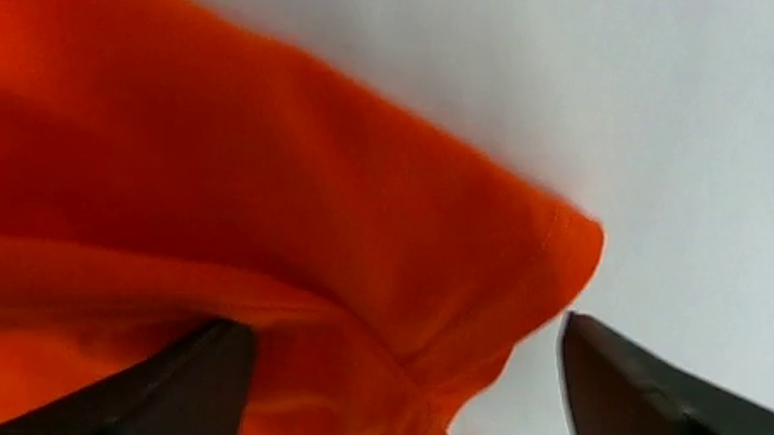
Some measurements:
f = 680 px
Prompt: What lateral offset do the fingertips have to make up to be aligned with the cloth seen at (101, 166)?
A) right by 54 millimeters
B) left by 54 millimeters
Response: B) left by 54 millimeters

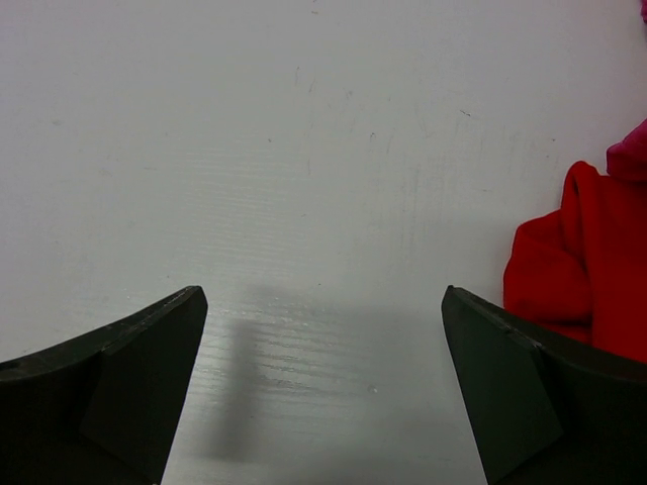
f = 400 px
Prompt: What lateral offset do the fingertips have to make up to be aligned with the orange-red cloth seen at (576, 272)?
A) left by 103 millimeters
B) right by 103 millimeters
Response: B) right by 103 millimeters

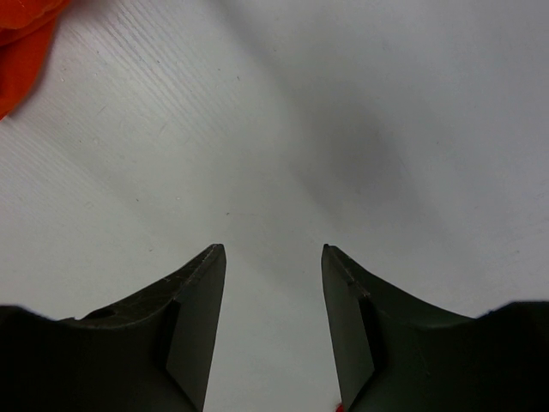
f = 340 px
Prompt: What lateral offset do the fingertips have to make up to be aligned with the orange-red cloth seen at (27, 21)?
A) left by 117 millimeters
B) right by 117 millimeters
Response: A) left by 117 millimeters

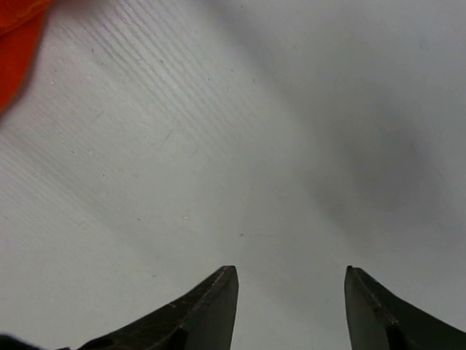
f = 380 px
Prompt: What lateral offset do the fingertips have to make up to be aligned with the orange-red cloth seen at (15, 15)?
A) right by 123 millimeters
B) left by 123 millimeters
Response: B) left by 123 millimeters

